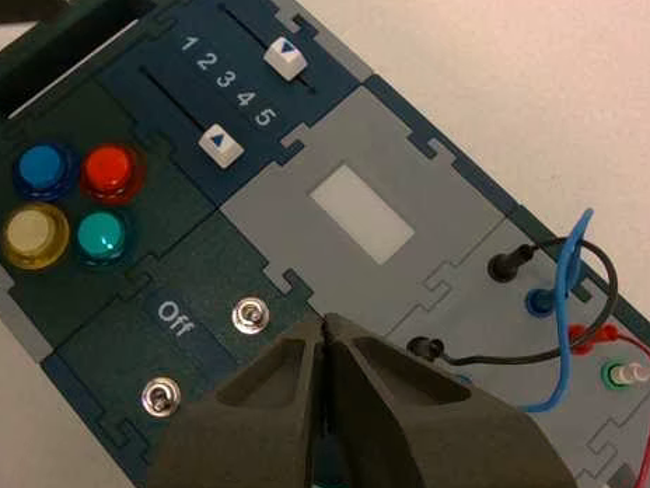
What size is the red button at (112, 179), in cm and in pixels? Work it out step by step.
Actual size ≈ 2.8 cm
Opposite edges: (112, 145), (112, 204)
Apparent size = 204 - 145 = 59 px
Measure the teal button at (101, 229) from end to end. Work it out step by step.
Actual size ≈ 2.3 cm
Opposite edges: (101, 212), (101, 261)
Apparent size = 261 - 212 = 49 px
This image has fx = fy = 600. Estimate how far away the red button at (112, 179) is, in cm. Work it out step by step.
Distance = focal length * actual size / apparent size = 600 * 2.8 / 59 = 28.5 cm
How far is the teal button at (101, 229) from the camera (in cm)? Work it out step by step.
Distance = focal length * actual size / apparent size = 600 * 2.3 / 49 = 28.2 cm
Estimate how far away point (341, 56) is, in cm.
30.9
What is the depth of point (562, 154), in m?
0.385
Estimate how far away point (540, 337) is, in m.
0.269
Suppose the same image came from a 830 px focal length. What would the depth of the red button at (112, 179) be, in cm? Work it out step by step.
Distance = focal length * actual size / apparent size = 830 * 2.8 / 59 = 39.4 cm
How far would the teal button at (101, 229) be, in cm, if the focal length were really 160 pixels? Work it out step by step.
Distance = focal length * actual size / apparent size = 160 * 2.3 / 49 = 7.5 cm
